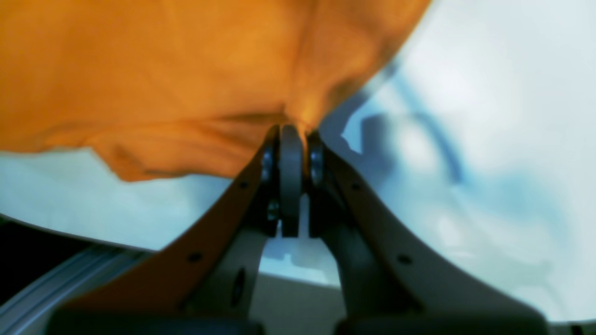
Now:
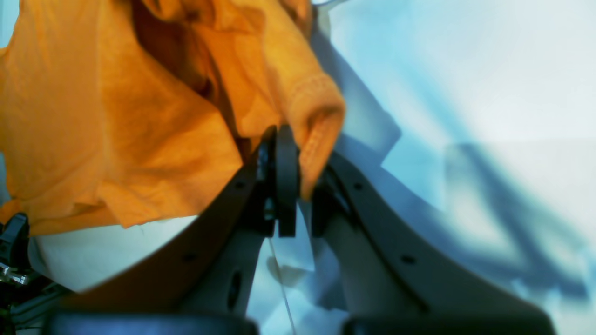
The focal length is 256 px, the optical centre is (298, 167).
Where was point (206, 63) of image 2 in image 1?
out of view
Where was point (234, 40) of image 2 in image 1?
out of view
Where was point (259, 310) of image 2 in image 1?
hidden
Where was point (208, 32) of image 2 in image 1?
out of view
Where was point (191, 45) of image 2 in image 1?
out of view
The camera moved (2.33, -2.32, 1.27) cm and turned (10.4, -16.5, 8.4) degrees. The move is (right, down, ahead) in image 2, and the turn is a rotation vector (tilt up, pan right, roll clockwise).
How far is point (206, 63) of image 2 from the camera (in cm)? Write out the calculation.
In image 1: out of view, so can't triangulate
Depth by eye ≈ 13.6 cm
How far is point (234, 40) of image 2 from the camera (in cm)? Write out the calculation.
In image 1: out of view, so can't triangulate
Depth by eye ≈ 12.5 cm
